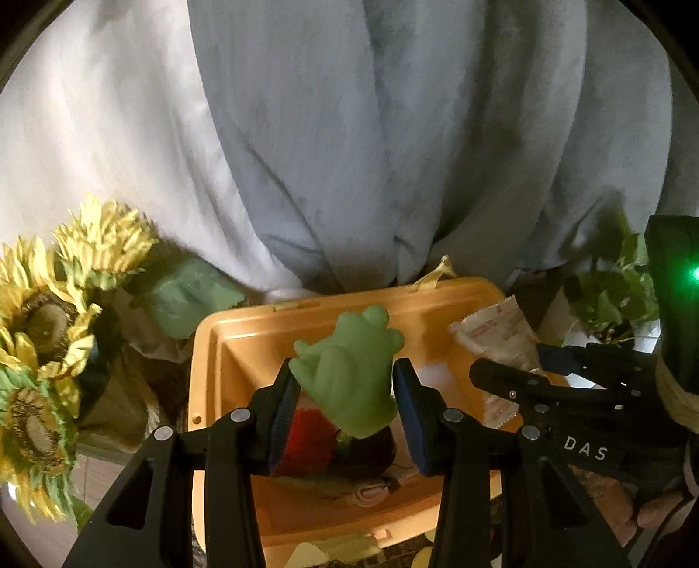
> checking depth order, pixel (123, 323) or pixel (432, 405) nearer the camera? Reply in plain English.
I'd say pixel (432, 405).
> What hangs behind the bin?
Grey and white draped fabric
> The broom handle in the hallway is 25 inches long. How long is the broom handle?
25 inches
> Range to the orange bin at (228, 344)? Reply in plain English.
I'd say 21.4 cm.
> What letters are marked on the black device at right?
DAS
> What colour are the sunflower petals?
Yellow
